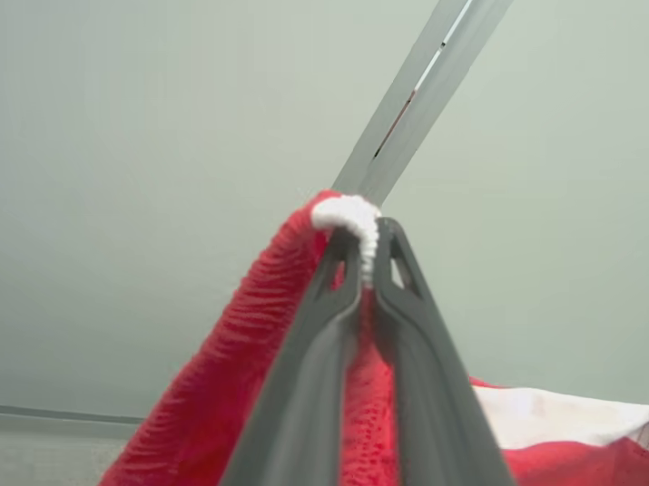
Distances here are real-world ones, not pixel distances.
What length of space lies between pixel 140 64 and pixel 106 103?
0.04 metres

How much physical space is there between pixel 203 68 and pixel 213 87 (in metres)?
0.02

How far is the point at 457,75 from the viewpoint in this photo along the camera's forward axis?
0.42 metres

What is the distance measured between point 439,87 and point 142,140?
0.28 metres

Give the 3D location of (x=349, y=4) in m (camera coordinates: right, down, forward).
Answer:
(0.021, -0.203, 0.361)

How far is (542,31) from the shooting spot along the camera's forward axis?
0.41 m

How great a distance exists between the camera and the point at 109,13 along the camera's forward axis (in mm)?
333

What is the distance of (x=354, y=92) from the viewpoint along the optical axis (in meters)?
0.41

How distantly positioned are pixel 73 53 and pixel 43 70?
0.091 ft

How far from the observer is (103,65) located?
35.2 centimetres

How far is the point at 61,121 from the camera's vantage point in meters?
0.37

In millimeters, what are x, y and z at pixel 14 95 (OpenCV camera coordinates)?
(-247, -117, 354)

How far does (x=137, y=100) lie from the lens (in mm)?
371

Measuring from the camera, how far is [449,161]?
18.71 inches

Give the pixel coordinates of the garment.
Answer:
(199,423)
